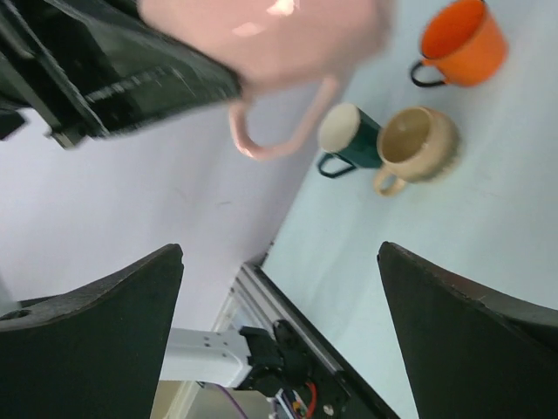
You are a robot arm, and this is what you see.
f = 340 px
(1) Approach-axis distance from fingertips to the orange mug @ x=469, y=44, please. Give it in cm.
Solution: 35.1
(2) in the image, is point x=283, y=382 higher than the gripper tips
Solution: no
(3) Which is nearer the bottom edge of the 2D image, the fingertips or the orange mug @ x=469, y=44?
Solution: the fingertips
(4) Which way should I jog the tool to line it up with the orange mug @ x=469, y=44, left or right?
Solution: right
